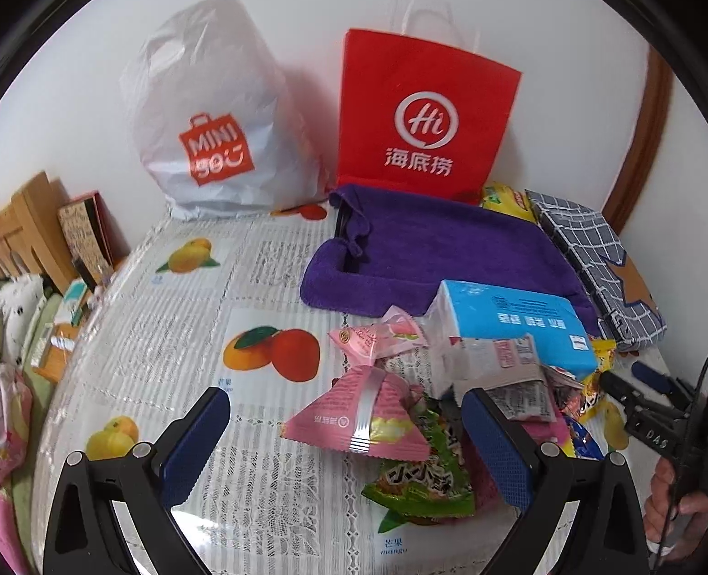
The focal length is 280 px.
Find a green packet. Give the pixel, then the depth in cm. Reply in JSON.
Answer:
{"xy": [424, 477], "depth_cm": 13.4}

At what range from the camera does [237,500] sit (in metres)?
0.13

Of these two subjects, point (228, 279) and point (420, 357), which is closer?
point (420, 357)

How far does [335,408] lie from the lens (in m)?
0.14

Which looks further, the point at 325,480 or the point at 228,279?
the point at 228,279

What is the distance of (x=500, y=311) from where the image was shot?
201mm

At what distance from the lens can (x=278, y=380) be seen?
8.07 inches

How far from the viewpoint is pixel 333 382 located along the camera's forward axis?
0.682ft

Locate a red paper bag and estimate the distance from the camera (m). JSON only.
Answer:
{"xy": [424, 117], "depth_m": 0.316}

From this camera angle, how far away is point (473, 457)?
13.9cm

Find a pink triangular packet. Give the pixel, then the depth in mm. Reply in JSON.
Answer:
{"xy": [361, 418], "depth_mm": 131}

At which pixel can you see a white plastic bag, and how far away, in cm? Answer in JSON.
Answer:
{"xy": [210, 126], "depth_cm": 26.9}

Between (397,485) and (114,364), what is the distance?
0.27m

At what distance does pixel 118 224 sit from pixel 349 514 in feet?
2.50

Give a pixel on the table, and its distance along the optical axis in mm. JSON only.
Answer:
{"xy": [178, 322], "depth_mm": 232}

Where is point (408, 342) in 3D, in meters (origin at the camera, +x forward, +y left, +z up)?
(0.215, -0.044, -0.043)

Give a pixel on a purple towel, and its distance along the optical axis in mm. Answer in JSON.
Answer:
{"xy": [443, 249], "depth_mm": 355}

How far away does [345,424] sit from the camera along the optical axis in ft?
0.43

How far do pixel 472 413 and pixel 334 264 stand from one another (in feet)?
0.62

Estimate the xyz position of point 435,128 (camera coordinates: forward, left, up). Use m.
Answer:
(0.325, -0.111, 0.218)

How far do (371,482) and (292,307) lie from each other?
0.17 meters

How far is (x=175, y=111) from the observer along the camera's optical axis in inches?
9.45

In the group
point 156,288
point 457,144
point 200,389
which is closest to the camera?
point 200,389
